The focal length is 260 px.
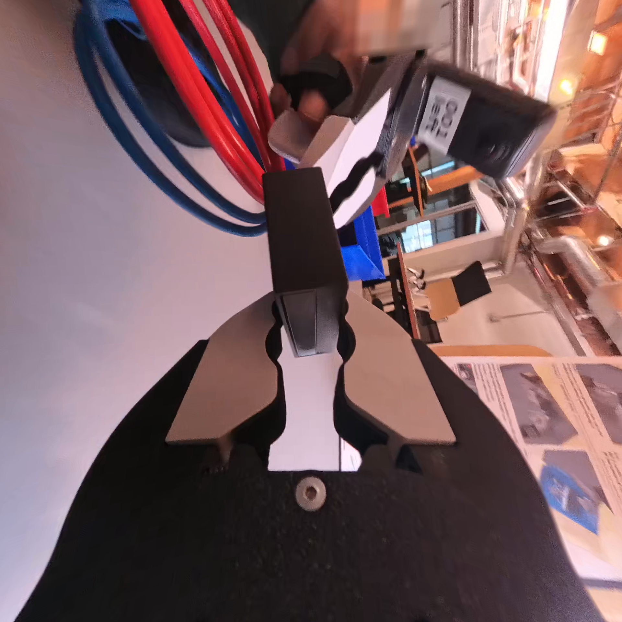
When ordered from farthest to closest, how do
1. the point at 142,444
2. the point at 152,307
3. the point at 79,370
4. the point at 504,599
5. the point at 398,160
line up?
the point at 398,160 → the point at 152,307 → the point at 79,370 → the point at 142,444 → the point at 504,599

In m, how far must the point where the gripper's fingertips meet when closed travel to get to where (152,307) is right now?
0.111

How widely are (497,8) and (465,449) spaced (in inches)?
261.58

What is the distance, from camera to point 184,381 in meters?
0.078

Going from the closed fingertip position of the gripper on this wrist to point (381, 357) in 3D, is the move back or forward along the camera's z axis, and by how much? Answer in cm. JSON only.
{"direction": "back", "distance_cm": 5.8}

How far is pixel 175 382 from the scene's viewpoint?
0.077 metres

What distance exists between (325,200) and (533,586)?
10.0 cm

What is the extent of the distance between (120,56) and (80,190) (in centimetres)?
10.9

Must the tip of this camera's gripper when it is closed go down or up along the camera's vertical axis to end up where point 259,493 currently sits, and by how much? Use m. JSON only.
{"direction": "down", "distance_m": 0.043}

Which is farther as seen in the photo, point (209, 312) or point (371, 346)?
point (209, 312)

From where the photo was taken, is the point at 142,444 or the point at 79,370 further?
the point at 79,370

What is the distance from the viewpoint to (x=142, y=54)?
0.190 metres

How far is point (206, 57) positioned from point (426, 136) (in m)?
0.237

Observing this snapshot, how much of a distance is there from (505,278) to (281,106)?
5972mm

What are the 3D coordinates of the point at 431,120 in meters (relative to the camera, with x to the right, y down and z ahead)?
(0.089, -0.141, 0.193)

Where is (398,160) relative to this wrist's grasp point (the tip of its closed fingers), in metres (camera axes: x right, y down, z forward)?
(0.071, -0.112, 0.064)

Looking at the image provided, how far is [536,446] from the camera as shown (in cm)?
39.0

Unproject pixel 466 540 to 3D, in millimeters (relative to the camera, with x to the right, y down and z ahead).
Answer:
(26, 39, 44)

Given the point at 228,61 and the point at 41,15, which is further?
the point at 228,61

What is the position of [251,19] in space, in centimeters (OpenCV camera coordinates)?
(-4.3, -21.2, 19.0)

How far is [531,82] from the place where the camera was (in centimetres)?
364.7

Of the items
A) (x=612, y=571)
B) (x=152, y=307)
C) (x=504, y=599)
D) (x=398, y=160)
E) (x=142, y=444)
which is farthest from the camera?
(x=612, y=571)

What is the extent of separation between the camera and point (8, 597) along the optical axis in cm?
9.9

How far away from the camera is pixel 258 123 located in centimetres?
15.8

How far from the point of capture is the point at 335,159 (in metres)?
0.131

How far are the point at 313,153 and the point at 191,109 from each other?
0.060 metres

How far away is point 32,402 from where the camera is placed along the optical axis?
0.115 meters
